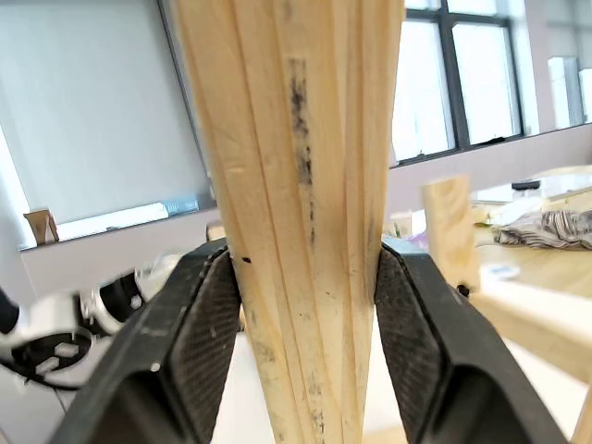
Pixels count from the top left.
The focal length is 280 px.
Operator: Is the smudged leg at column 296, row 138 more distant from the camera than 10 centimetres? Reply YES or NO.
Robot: NO
